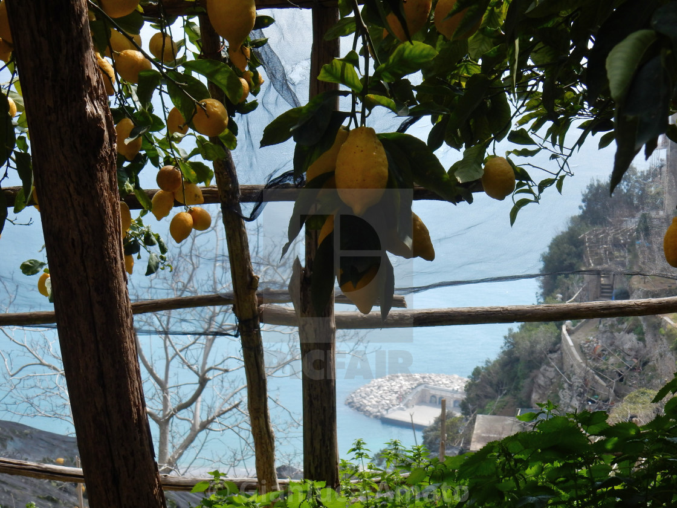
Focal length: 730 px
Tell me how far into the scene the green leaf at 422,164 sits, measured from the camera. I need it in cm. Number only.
89
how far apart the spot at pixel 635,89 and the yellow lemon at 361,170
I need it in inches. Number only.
12
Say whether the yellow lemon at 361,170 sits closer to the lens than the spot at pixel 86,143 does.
Yes
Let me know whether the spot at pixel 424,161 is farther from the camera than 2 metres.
No
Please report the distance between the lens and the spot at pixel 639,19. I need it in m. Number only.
0.75
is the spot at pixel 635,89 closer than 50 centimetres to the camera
No
